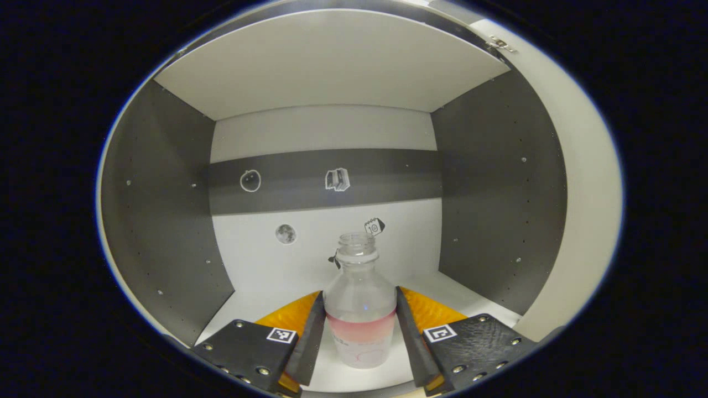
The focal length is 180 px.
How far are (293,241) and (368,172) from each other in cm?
21.4

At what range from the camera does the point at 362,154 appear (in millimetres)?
338

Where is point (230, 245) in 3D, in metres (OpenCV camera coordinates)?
(-0.262, 0.106, 0.301)

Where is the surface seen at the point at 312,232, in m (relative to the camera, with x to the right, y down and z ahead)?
(-0.081, 0.069, 0.334)

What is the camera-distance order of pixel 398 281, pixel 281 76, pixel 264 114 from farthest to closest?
1. pixel 398 281
2. pixel 264 114
3. pixel 281 76

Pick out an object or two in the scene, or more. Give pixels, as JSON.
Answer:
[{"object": "bottle", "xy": [360, 309]}, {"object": "shelf", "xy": [331, 60]}, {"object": "hinge", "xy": [499, 43]}, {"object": "cabinet", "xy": [166, 193]}]

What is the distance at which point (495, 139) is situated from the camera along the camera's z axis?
0.209 metres

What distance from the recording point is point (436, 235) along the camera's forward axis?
0.400 metres

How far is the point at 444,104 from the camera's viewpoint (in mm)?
303

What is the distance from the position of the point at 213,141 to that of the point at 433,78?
456 millimetres

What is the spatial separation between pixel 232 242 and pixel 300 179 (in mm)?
213

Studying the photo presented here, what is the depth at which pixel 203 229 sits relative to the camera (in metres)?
0.248

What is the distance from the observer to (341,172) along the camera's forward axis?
0.332 m

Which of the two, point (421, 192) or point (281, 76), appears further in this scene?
point (421, 192)

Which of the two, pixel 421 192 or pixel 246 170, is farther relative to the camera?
pixel 421 192

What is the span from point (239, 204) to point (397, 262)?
0.376 metres

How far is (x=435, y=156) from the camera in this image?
0.372m

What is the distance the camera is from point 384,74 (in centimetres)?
21.2
